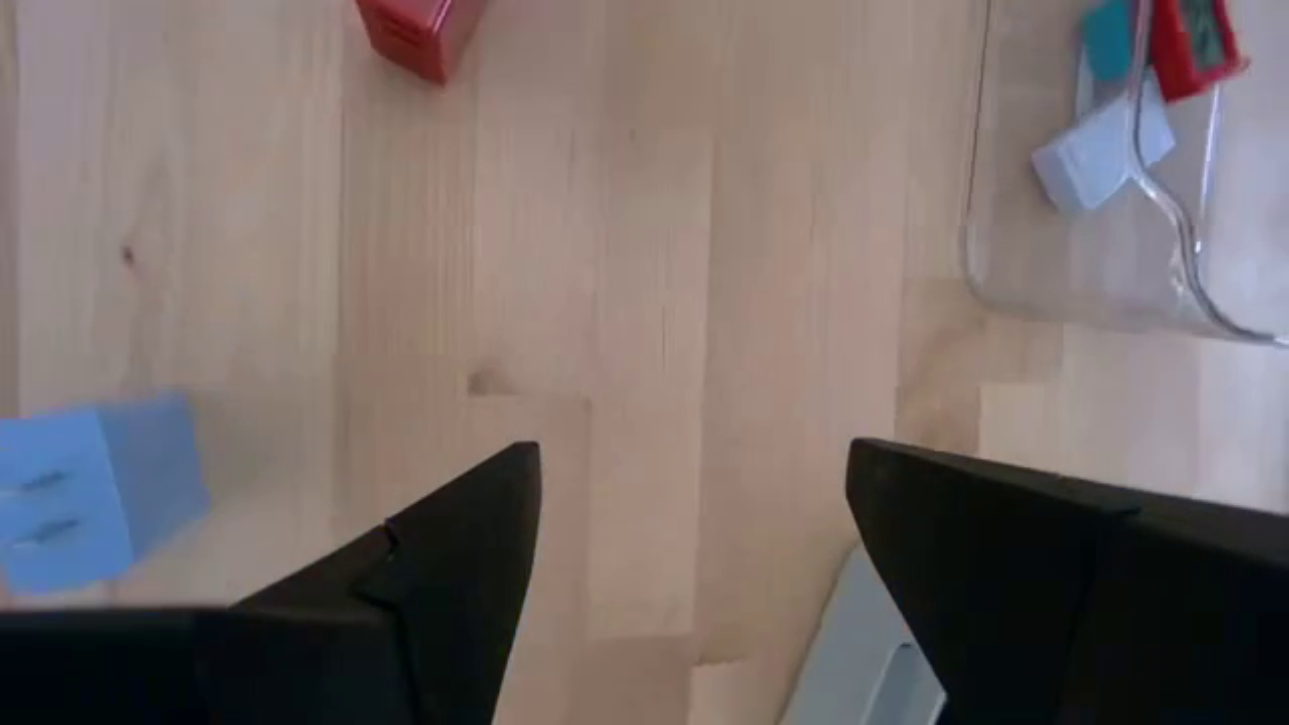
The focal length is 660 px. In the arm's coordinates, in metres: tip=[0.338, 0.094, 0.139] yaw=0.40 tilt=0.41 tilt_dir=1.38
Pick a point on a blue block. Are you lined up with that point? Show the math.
Blue block: pixel (91, 494)
Where the gripper would land: (576, 400)
Offset right in the picture ≈ -0.136 m
Offset up in the picture ≈ -0.019 m
Picture right, in the arm's axes = (cos(yaw), sin(yaw)) = (cos(0.40), sin(0.40)) = (0.921, 0.389)
Picture up, in the arm's axes = (-sin(yaw), cos(yaw)) = (-0.389, 0.921)
Move = offset right × picture right + offset up × picture up = -0.136 × (0.921, 0.389) + (-0.019) × (-0.389, 0.921) = (-0.118, -0.070) m
New position = tip + move = (0.338, 0.094) + (-0.118, -0.070) = (0.220, 0.024) m
Length of the move = √((-0.118)² + (-0.070)²) = 0.137 m
Lined up (within 0.02 m)? 0.137 ≥ 0.02, so no
